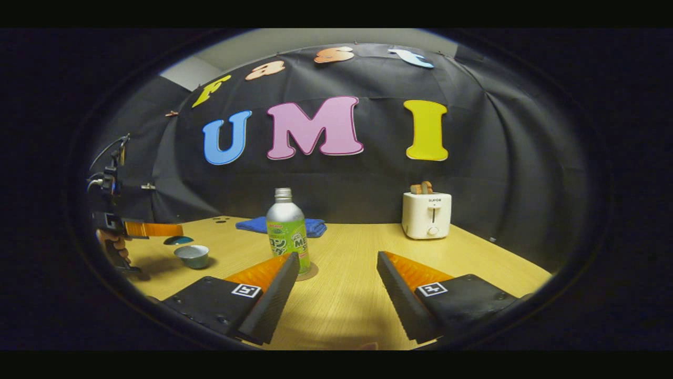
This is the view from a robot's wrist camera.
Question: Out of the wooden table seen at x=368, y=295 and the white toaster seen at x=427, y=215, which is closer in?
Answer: The wooden table

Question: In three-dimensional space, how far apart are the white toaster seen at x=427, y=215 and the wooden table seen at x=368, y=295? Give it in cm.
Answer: 30.9 cm

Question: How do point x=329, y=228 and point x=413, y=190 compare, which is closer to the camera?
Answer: Point x=413, y=190

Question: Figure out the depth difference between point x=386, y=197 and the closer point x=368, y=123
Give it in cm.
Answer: 8.0 cm

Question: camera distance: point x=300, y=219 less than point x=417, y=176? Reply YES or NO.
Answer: YES

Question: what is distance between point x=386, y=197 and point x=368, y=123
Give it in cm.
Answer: 31.9 cm

